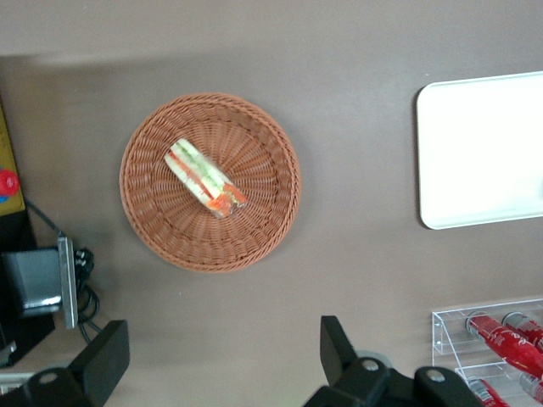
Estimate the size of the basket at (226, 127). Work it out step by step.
Real span ≈ 29.1 cm
Edge pixels: (209, 93), (209, 272)
Apparent span = 272 - 93 = 179 px
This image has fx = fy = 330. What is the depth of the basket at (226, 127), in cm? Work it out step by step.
Distance = focal length * real span / apparent span = 330 * 29.1 / 179 = 53.6 cm
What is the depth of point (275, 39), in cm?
54.8
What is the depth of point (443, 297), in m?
0.65
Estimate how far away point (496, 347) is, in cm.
57.4
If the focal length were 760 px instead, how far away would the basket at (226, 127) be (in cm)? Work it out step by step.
Distance = focal length * real span / apparent span = 760 * 29.1 / 179 = 123.6 cm
